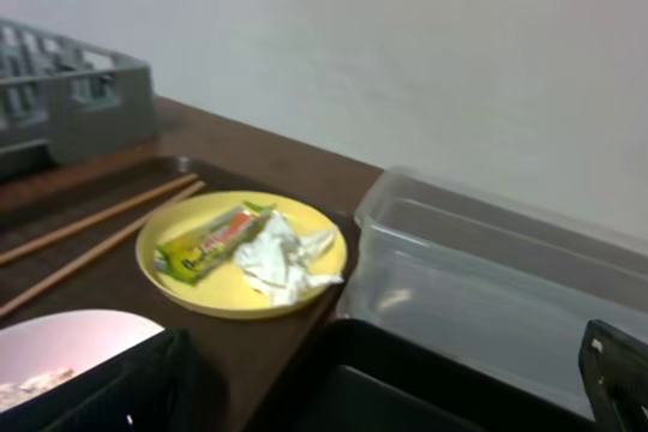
After a 9 cm push forward along its pointing axis, is the end effector still shy of the thin wooden chopstick at pixel column 94, row 252?
Answer: Yes.
In which direction and by how much should the end effector translate sideways to align with the round yellow plate at pixel column 222, row 298?
Answer: Left: 13.1 cm.
How far ahead along the tool axis is the round yellow plate at pixel column 222, row 298 from the TCP?
Answer: 19.0 cm.
In which lateral direction, left or right, does the thin wooden chopstick at pixel column 94, row 252 sit relative to the gripper?
Answer: Left.
